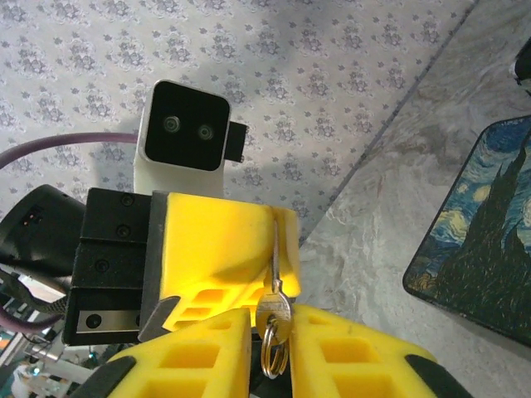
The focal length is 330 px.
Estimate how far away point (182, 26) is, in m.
0.603
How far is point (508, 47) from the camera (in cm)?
48.0
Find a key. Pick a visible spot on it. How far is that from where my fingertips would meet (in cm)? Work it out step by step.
Where the fingertips would meet: pixel (270, 321), depth ≈ 9.3 cm
Key: pixel (274, 308), depth ≈ 8.6 cm
Forward = object depth - fingertip depth = 8.6 - 9.3 = -0.7 cm
Right of the fingertips ≈ 0.1 cm
Down from the fingertips ≈ -0.6 cm
Straight-line distance = √(forward² + right² + down²) = √((-0.7)² + 0.1² + (-0.6)²) = 0.9 cm
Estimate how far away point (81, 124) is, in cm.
61.0
